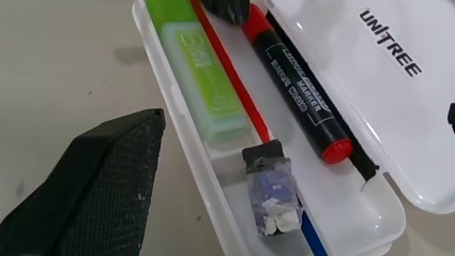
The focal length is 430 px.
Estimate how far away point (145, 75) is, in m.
0.240
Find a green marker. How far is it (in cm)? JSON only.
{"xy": [214, 107], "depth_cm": 21.0}
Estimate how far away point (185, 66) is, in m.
0.223
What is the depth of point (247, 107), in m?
0.223
